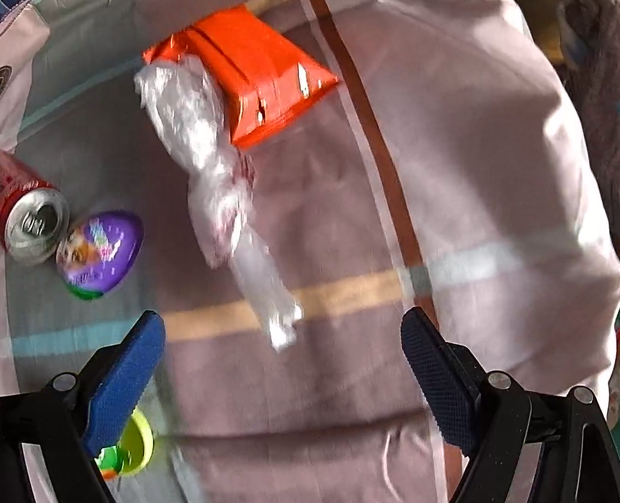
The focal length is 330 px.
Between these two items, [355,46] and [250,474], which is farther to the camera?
[355,46]

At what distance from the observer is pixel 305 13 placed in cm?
17.9

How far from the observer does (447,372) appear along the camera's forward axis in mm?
80

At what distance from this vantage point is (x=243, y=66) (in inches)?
5.77

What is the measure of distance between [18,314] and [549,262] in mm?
362

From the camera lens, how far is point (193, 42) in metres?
0.141

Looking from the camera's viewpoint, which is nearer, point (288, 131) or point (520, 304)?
point (520, 304)

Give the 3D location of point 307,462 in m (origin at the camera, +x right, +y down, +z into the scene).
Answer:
(0.001, 0.112, 0.152)

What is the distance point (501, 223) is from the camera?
162mm

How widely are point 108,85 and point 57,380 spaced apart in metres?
0.240

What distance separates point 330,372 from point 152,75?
166mm

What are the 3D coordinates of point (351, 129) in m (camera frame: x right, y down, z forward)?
(0.024, -0.069, 0.179)

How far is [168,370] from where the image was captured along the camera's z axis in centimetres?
16.9

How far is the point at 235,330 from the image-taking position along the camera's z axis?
17.0 centimetres

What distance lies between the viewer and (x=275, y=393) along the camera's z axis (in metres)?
0.162

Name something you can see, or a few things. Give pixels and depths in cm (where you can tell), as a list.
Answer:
- clear plastic wrapper [223, 196]
- orange packet [255, 76]: 15.0 cm

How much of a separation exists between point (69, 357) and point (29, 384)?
60 millimetres
